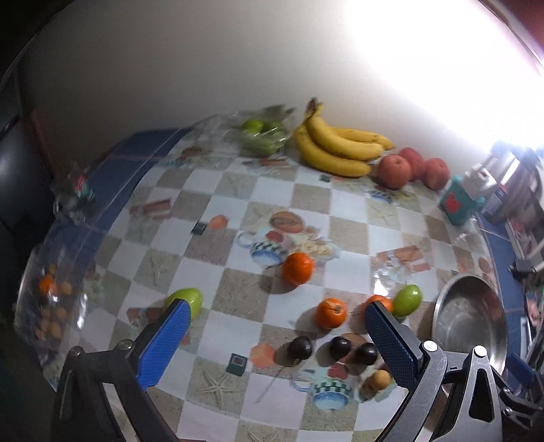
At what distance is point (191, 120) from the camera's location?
49.7 centimetres

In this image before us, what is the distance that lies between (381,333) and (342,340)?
14.2cm

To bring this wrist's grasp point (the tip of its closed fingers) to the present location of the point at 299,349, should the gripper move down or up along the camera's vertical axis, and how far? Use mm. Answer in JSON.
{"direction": "down", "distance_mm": 84}

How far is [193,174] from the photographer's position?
0.377 metres

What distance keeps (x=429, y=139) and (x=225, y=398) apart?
666mm

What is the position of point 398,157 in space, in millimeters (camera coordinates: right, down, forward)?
(254, -168, 352)

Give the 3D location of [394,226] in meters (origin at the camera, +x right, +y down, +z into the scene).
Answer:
(0.209, -0.023, 0.326)

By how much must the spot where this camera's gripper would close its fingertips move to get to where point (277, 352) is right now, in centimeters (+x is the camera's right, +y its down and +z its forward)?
(0.3, 9.6, 8.6)

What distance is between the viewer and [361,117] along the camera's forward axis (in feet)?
1.345

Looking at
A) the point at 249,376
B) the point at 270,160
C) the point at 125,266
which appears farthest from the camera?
the point at 270,160

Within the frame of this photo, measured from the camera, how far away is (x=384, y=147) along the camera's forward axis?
0.378 m

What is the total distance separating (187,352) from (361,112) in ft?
1.872

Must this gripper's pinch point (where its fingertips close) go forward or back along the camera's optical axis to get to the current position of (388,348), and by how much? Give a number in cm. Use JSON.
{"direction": "back", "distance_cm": 5.4}

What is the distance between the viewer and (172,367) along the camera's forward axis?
19.5cm

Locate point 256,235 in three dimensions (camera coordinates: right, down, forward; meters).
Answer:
(-0.028, -0.005, 0.307)

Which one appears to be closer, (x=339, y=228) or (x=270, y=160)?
(x=339, y=228)

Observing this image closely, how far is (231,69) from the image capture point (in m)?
0.382

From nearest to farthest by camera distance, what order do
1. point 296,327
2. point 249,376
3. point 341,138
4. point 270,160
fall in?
point 249,376, point 296,327, point 341,138, point 270,160

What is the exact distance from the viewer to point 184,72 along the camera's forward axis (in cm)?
39.0

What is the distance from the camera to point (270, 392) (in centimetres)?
18.8

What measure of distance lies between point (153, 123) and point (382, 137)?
65.7 centimetres

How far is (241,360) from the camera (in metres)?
0.209

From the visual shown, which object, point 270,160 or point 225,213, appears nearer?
point 225,213

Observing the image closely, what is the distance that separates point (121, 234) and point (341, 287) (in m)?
0.371

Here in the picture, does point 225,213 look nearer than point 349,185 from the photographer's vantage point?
Yes

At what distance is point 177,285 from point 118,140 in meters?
0.705

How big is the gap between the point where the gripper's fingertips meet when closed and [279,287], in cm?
13.6
